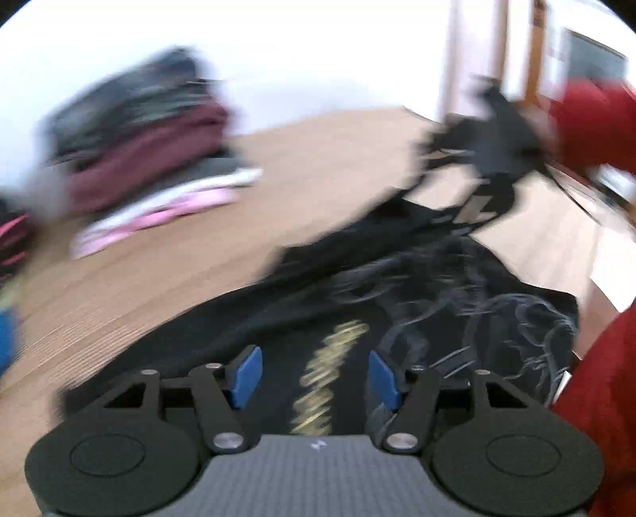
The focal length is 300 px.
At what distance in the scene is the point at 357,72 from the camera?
33.22 inches

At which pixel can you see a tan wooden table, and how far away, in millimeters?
(326, 167), 614 millimeters

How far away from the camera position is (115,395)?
73 mm

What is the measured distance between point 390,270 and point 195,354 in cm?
25.0

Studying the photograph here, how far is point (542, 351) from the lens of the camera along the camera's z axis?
278 millimetres

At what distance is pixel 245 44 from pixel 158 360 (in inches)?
30.50

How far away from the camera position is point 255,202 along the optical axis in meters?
0.518

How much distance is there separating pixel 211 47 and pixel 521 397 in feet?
2.792

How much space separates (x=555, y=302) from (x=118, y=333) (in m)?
0.598

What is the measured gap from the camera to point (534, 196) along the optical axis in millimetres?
560

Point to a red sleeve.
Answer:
(596, 123)

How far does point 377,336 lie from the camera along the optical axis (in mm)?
312

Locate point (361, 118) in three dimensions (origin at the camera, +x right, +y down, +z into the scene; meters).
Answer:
(0.137, -0.561, 0.900)

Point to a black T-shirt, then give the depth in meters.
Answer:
(397, 286), 0.356 meters

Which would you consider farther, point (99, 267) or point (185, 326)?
point (99, 267)

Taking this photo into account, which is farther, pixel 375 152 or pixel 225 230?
pixel 375 152

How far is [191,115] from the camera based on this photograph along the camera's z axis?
0.399 meters

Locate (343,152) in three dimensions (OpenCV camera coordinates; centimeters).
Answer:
(5.5, -32.2, 67.9)

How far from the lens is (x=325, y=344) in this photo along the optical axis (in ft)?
1.005

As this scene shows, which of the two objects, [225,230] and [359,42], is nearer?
[225,230]
